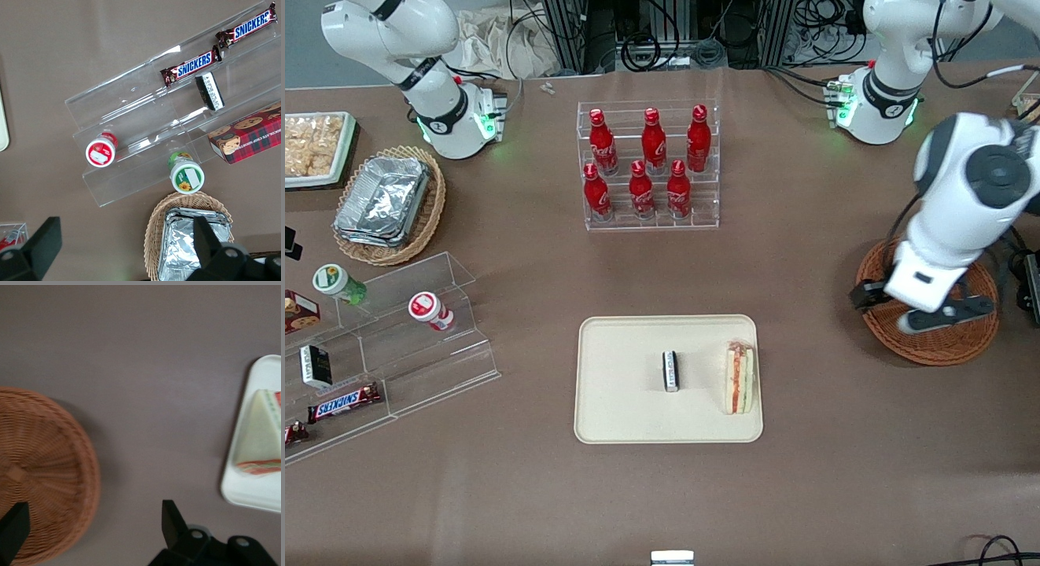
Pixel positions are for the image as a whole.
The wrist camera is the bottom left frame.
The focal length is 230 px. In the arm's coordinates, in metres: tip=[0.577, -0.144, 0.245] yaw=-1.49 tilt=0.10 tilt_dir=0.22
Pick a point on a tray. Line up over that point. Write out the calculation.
Tray: pixel (274, 497)
Where the gripper would land: (121, 448)
Offset right in the picture ~ 0.278 m
Offset up in the picture ~ -0.093 m
Picture right, in the arm's axes = (cos(yaw), sin(yaw)) = (cos(-1.49), sin(-1.49)) = (0.081, -0.997)
Picture up, in the arm's axes = (-sin(yaw), cos(yaw)) = (0.997, 0.081)
Move = offset right * picture right + offset up * picture up = 0.278 * (0.081, -0.997) + (-0.093) * (0.997, 0.081) = (-0.070, -0.285) m
Target = tip + move = (0.577, -0.144) + (-0.070, -0.285) = (0.507, -0.429) m
Distance to move = sqrt((-0.070)**2 + (-0.285)**2) = 0.293 m
Lined up to begin with (within 0.02 m)? 0.293 >= 0.02, so no
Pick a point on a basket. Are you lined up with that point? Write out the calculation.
Basket: pixel (13, 466)
Where the gripper would land: (121, 448)
Offset right in the picture ~ -0.193 m
Offset up in the picture ~ -0.029 m
Picture right, in the arm's axes = (cos(yaw), sin(yaw)) = (cos(-1.49), sin(-1.49)) = (0.081, -0.997)
Picture up, in the arm's axes = (-sin(yaw), cos(yaw)) = (0.997, 0.081)
Move = offset right * picture right + offset up * picture up = -0.193 * (0.081, -0.997) + (-0.029) * (0.997, 0.081) = (-0.045, 0.190) m
Target = tip + move = (0.577, -0.144) + (-0.045, 0.190) = (0.532, 0.046) m
Distance to move = sqrt((-0.045)**2 + 0.190**2) = 0.195 m
Lined up (within 0.02 m)? 0.195 >= 0.02, so no
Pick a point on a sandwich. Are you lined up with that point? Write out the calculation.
Sandwich: pixel (271, 435)
Where the gripper would land: (121, 448)
Offset right in the picture ~ 0.235 m
Offset up in the picture ~ 0.026 m
Picture right, in the arm's axes = (cos(yaw), sin(yaw)) = (cos(-1.49), sin(-1.49)) = (0.081, -0.997)
Picture up, in the arm's axes = (-sin(yaw), cos(yaw)) = (0.997, 0.081)
Move = offset right * picture right + offset up * picture up = 0.235 * (0.081, -0.997) + 0.026 * (0.997, 0.081) = (0.045, -0.232) m
Target = tip + move = (0.577, -0.144) + (0.045, -0.232) = (0.622, -0.376) m
Distance to move = sqrt(0.045**2 + (-0.232)**2) = 0.236 m
Lined up (within 0.02 m)? 0.236 >= 0.02, so no
